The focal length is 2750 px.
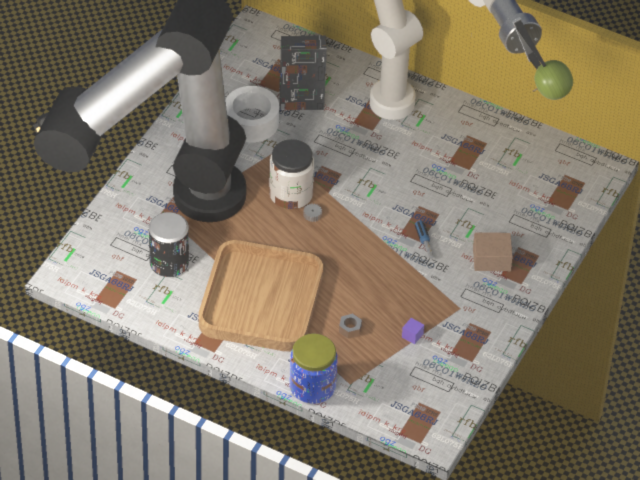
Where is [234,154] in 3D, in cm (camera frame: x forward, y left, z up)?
(519.8, 16.2, 16.2)

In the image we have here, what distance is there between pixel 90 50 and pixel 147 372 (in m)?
1.01

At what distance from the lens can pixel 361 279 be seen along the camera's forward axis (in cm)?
519.2

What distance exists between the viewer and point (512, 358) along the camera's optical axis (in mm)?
5080

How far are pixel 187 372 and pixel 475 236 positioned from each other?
3.654ft

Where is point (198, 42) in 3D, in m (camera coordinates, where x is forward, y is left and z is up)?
(4.916, 0.217, 0.353)

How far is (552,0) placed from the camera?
271.77 inches

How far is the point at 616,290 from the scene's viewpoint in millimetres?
5712

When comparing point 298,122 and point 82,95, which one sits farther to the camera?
point 298,122

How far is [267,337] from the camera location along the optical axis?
5059 millimetres

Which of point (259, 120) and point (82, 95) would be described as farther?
point (259, 120)

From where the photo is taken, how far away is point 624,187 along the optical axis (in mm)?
5373

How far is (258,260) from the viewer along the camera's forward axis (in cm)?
521.1

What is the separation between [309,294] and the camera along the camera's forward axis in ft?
16.93

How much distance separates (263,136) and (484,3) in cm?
53.4

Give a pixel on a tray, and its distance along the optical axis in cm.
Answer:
(260, 295), 515.5 cm

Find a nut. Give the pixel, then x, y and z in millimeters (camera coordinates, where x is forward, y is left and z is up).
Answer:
[350,321], at (5114, -57, -151)

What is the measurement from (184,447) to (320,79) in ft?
3.05
